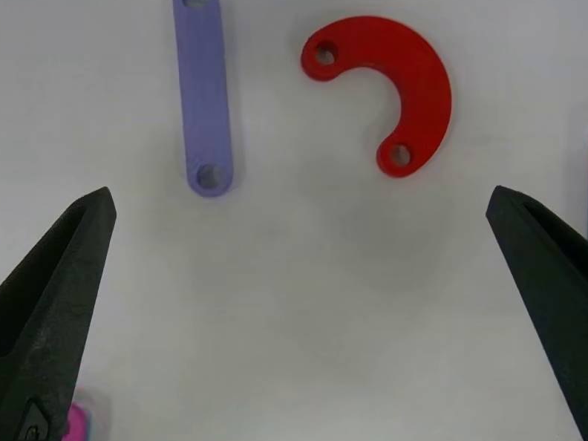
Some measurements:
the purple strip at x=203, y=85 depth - 18.9 centimeters
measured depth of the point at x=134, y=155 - 19.6 centimeters
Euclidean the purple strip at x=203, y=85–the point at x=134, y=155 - 4.1 centimeters
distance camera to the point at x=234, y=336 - 19.8 centimeters
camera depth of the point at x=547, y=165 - 20.4 centimeters
